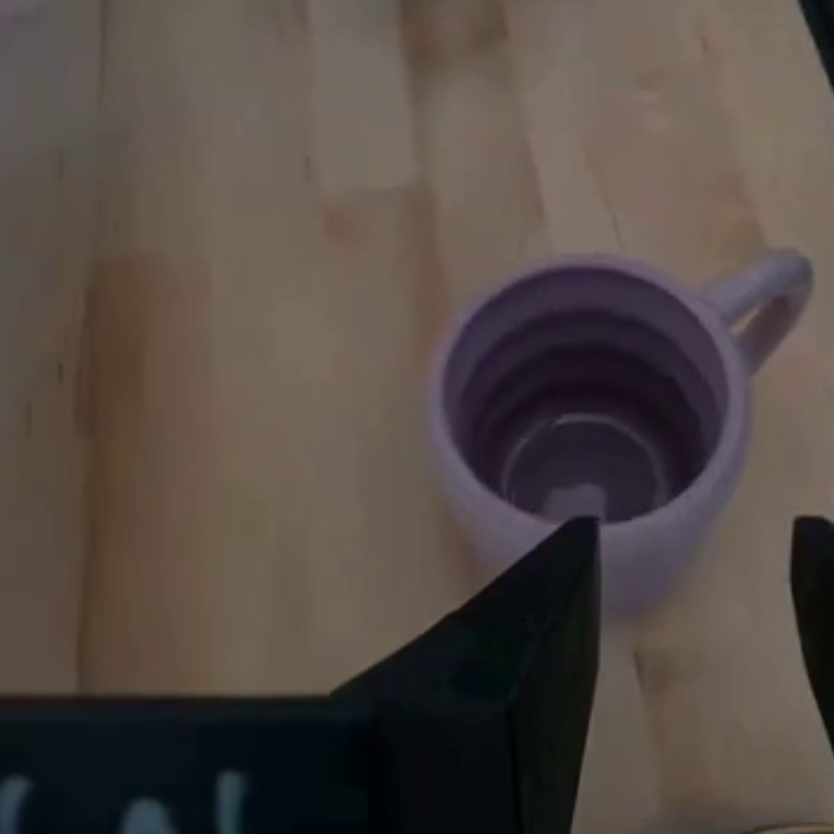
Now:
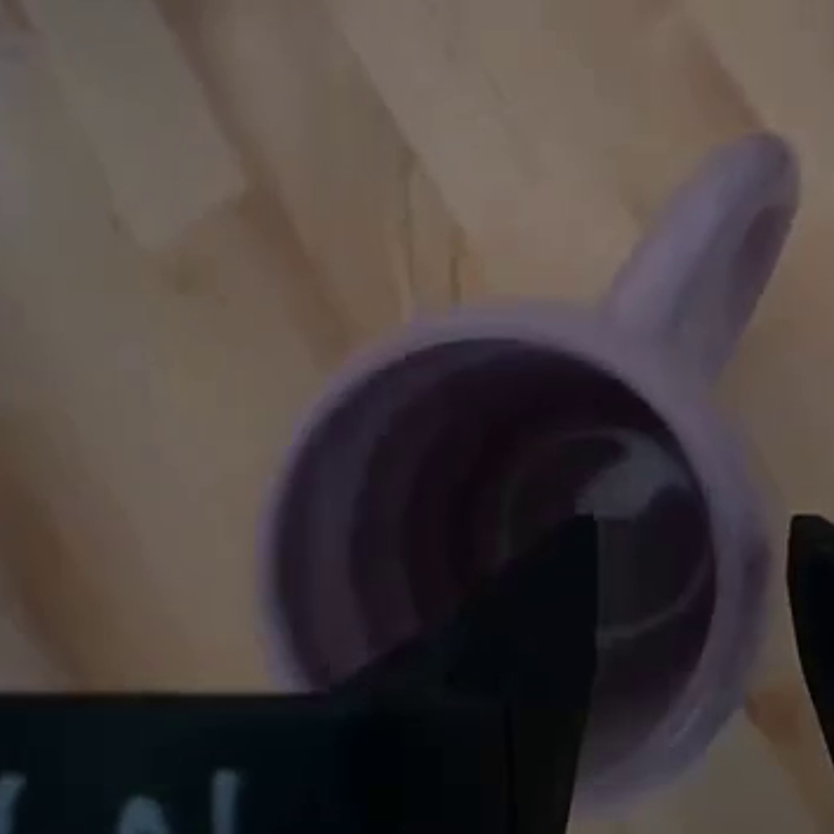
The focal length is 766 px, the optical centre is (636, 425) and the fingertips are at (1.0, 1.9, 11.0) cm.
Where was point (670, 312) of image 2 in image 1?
[737, 311]
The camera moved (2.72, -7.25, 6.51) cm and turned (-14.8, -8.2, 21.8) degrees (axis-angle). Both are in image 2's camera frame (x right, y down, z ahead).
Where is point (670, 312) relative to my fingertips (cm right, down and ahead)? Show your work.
Same point in image 1: (737, 311)
Lens distortion: small
With the camera's turn undone = (737, 311) rotated by (14.8, 8.2, -21.8) degrees = (767, 38)
Disparity in y = 38 - 312 = -274 px
Pixels from centre = 38 - 425 = -387 px
Depth = (focal length · move down - pixels from centre · move ahead) / disparity = (766 · (-7.25) - (-387) · 6.51) / (-274) = (-5553.5 - (-2519.37)) / (-274) = -3034.13 / (-274) = 11.1 cm
Right of the camera = (x - centre x) · depth / focal length = (670 - 636) · 11.1 / 766 = 0.5 cm
Down from the camera = (y - centre y) · depth / focal length = (312 - 425) · 11.1 / 766 = -1.6 cm
Offset = (right, down, depth) - fingertips = (0.5, -1.6, 11.1) - (1.0, 1.9, 11.0) = (-0.5, -3.5, 0.1) cm
Would the fingertips close on that exact spot? no
